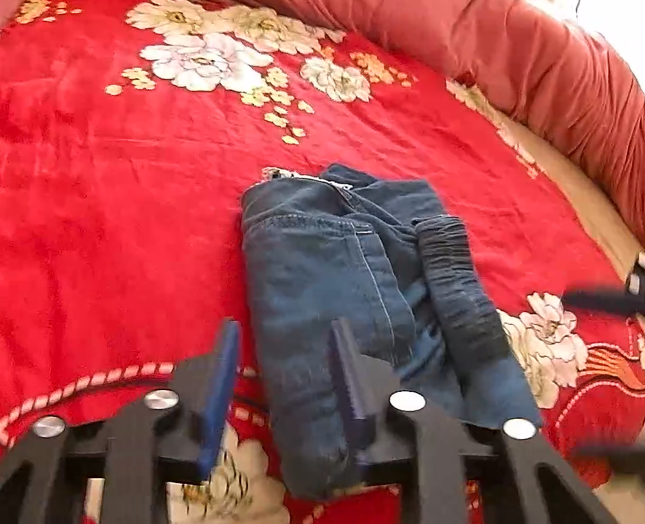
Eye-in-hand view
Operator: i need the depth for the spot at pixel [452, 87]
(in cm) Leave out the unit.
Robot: 63
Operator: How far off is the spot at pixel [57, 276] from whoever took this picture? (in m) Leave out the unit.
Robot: 0.18
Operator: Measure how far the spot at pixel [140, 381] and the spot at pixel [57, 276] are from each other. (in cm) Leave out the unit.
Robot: 8
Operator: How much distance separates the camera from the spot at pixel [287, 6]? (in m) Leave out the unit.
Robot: 0.54
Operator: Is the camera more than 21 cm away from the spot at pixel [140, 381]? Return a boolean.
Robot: False
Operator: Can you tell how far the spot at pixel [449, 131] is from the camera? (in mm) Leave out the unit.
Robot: 503
